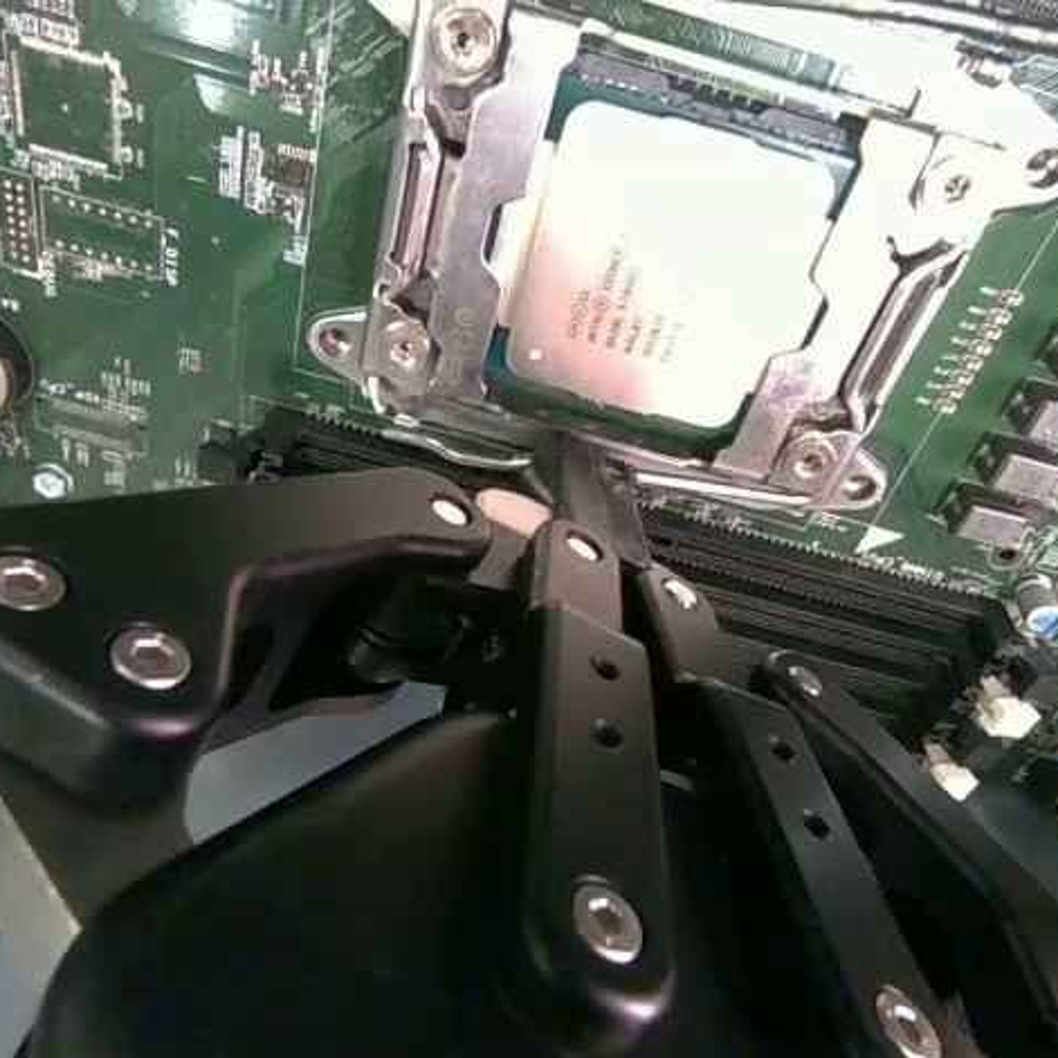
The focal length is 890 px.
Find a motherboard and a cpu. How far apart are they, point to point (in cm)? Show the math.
Motherboard: pixel (158, 203), depth ≈ 14.2 cm
Cpu: pixel (668, 266), depth ≈ 13.1 cm
Offset across the image ≈ 8.1 cm
Depth offset = 14.2 - 13.1 = 1.1 cm
Total distance = √(offset across the image² + depth offset²) = √(8.1² + 1.1²) = 8.2 cm
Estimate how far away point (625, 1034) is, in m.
0.059
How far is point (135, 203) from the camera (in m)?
0.142
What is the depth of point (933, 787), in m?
0.106
